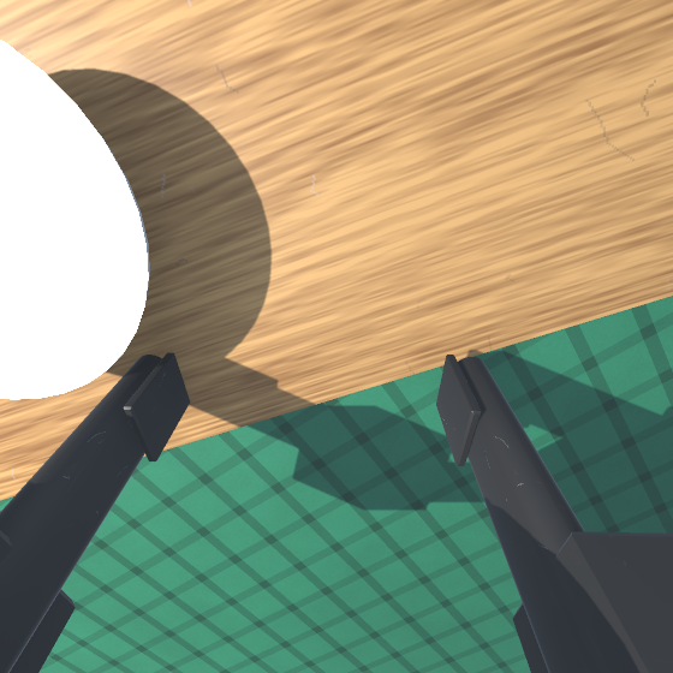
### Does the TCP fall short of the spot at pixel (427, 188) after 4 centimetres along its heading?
no

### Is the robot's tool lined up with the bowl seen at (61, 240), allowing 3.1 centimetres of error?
no

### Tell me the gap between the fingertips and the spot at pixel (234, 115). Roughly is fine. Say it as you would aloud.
seven centimetres

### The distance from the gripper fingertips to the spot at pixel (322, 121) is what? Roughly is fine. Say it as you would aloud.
seven centimetres

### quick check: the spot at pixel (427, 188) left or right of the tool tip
right

